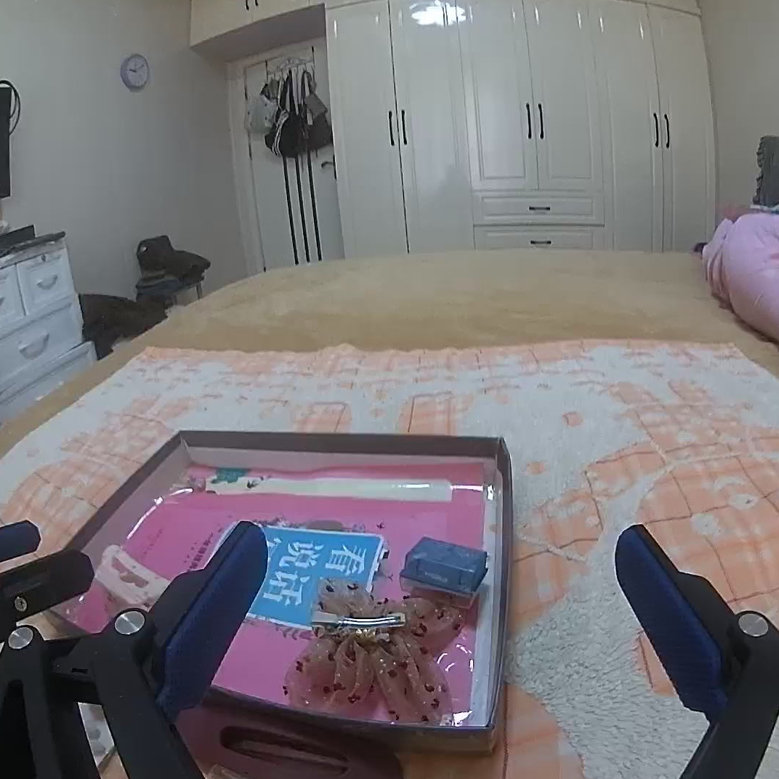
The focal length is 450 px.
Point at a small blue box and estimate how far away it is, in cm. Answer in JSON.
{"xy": [435, 564], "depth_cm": 23.5}
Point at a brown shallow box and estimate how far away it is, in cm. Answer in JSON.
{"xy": [217, 449], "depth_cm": 37.4}
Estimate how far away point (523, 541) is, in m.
0.282
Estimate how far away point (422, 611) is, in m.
0.219
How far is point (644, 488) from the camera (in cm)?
31.3
